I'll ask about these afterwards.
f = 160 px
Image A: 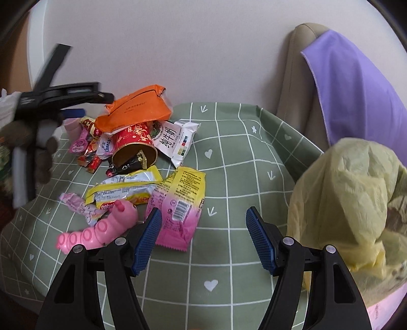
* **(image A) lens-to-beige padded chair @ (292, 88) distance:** 24.3 centimetres.
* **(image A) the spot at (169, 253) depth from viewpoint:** 16.4 centimetres.
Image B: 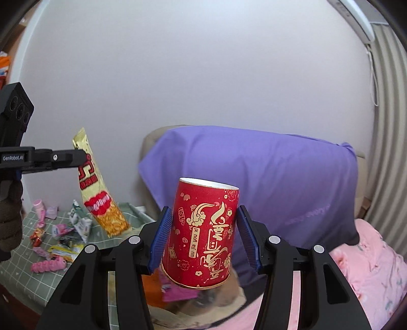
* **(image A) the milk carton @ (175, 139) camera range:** 24.7 centimetres.
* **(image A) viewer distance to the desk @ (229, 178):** 23.9 centimetres.
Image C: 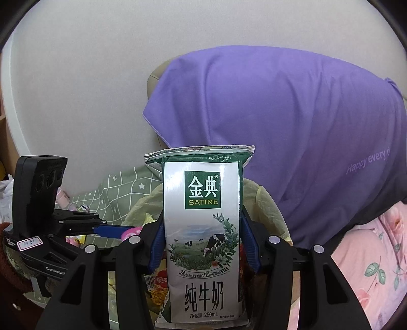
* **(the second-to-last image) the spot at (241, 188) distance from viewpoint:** 37.8 centimetres.
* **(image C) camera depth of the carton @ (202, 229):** 9.0 centimetres.
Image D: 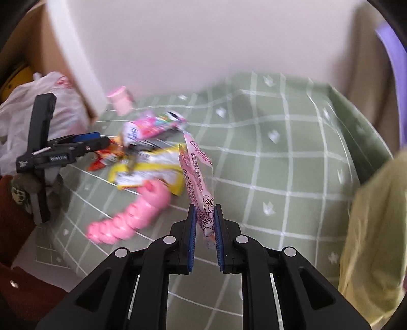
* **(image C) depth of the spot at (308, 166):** 24.2 centimetres.
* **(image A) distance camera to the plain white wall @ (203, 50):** 24.5 centimetres.
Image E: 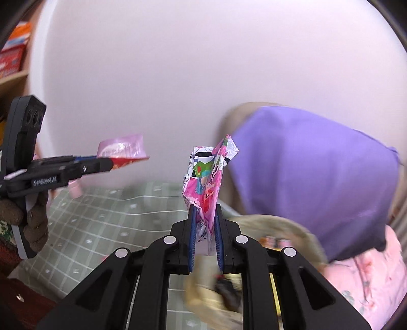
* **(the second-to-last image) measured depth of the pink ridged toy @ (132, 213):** 16.7 centimetres.
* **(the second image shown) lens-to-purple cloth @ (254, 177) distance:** 38.5 centimetres.
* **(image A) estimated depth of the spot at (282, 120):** 29.1 centimetres.
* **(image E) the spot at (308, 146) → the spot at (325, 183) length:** 10.2 centimetres.
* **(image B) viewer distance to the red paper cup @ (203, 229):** 9.6 centimetres.
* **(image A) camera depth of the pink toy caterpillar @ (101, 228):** 15.7 centimetres.
